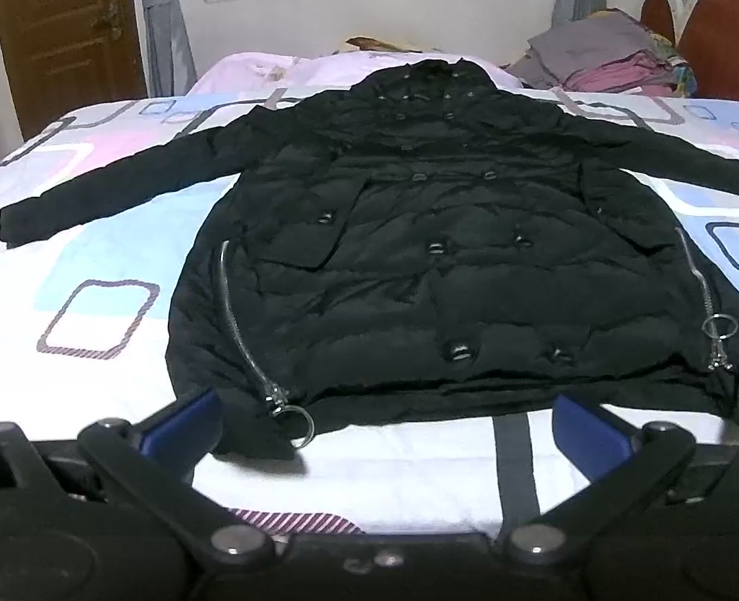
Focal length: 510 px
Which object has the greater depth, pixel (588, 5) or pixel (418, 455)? Pixel (588, 5)
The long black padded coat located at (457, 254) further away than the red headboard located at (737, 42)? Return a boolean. False
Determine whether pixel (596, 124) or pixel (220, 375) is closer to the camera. Pixel (220, 375)
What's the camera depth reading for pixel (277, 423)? 12.4 inches
